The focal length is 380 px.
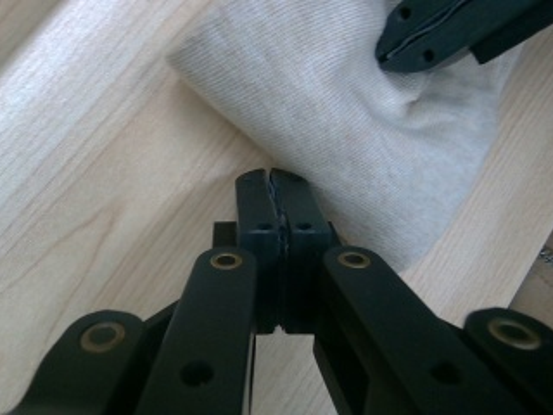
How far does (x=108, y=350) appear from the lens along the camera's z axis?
0.052 meters

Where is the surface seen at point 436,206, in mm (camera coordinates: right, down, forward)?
(40, 0, 99)

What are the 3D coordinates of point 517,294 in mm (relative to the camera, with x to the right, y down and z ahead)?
(100, 36, 165)

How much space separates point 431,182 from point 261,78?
5.0 cm

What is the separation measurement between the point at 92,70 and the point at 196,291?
72mm

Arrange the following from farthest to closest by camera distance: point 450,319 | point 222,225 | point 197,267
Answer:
point 450,319 > point 222,225 > point 197,267

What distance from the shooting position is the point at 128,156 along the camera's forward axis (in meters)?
0.099

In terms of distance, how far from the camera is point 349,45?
8.7cm

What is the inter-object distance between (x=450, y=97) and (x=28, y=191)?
11.6cm

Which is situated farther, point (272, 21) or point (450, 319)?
point (450, 319)

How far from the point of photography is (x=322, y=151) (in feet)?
0.291

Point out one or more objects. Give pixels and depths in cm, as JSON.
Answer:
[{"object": "cloth", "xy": [358, 111], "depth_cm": 8.8}]

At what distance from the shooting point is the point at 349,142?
0.289 ft

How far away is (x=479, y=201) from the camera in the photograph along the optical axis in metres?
0.135

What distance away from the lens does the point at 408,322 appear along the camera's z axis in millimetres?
56

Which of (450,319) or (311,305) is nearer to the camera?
(311,305)

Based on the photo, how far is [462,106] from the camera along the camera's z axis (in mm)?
107

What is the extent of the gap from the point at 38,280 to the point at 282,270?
65 mm
